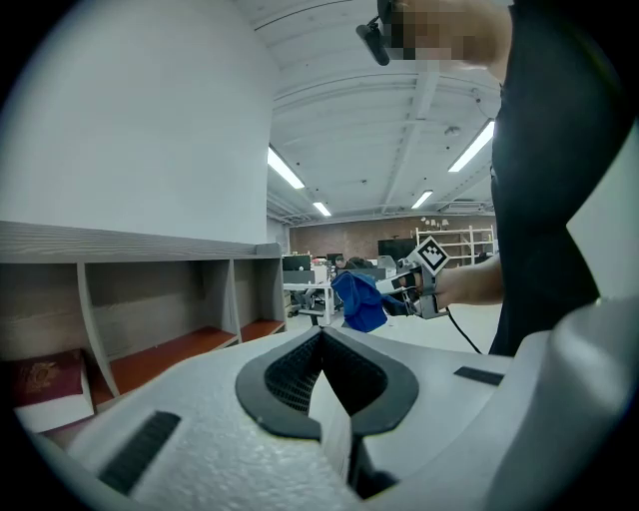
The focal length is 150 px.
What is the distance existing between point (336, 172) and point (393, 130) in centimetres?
134.2

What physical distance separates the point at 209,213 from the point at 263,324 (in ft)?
1.499

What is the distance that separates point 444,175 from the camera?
99.40 inches

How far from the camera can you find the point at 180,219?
32.1cm

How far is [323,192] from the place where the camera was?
11.823 feet

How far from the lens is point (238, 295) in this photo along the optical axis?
1.697 ft

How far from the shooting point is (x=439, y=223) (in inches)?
158.91

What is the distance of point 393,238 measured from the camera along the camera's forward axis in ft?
14.302

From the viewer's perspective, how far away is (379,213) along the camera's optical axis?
14.534 ft

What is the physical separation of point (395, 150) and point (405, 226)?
2840 mm

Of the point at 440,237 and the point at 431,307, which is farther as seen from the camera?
the point at 440,237

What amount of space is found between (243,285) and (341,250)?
13.642ft

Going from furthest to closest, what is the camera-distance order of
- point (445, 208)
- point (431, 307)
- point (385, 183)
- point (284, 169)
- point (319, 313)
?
point (445, 208) > point (385, 183) > point (284, 169) > point (319, 313) > point (431, 307)

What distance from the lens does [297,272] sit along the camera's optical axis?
271.9 centimetres

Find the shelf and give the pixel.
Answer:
[150, 298]

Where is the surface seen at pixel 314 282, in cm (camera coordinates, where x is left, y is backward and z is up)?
(9.4, -266.0, -53.4)

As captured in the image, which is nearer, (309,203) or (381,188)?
(381,188)

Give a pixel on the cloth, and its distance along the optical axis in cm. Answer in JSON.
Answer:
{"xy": [358, 298], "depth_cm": 26.6}

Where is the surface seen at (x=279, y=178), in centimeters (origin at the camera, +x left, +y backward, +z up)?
(82.3, -284.3, 154.5)
